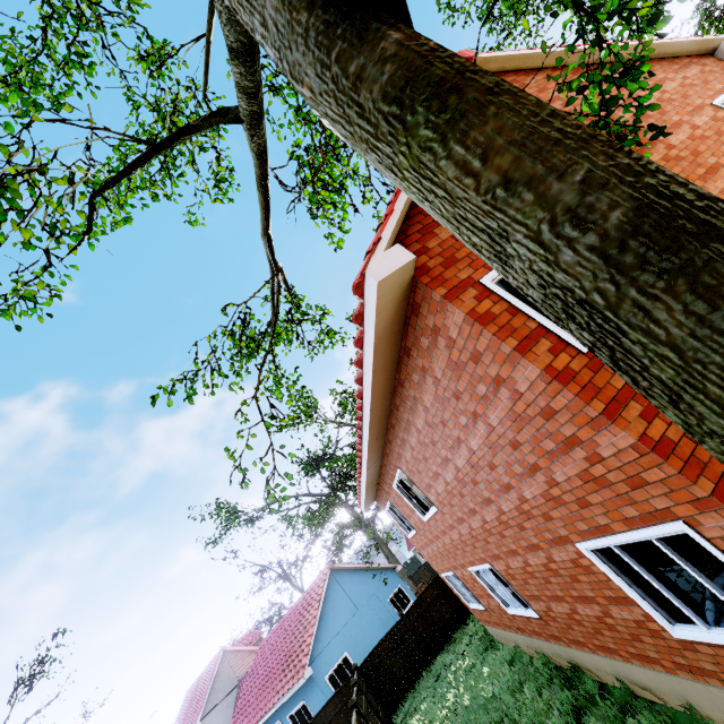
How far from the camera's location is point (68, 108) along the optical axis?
14.8 feet

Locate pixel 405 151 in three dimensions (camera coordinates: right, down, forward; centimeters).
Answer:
(17, -84, 145)

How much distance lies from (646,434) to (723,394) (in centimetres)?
290

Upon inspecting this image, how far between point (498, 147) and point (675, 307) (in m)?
0.75

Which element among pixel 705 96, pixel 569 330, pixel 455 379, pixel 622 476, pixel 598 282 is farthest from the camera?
pixel 705 96

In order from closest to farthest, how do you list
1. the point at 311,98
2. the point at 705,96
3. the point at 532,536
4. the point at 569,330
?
the point at 569,330, the point at 311,98, the point at 532,536, the point at 705,96

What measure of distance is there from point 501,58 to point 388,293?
6.74 m

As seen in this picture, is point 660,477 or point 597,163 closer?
point 597,163

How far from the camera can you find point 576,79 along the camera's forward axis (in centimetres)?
457

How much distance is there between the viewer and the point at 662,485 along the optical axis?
3.37m

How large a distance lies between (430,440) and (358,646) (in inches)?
814

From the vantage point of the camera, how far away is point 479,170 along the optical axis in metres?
1.28

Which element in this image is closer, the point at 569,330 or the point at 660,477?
the point at 569,330

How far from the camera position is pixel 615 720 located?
619 centimetres

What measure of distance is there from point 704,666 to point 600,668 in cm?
343

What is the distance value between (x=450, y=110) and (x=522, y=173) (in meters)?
0.38

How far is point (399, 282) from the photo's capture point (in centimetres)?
429

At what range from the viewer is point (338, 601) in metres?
22.7

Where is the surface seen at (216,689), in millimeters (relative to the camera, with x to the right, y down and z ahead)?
(-12191, 27466, 30359)

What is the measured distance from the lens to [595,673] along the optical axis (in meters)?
7.42

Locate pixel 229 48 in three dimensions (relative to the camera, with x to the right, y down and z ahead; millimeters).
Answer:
(-1214, -2867, 3307)

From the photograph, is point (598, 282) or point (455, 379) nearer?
point (598, 282)

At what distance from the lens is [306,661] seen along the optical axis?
18.6m
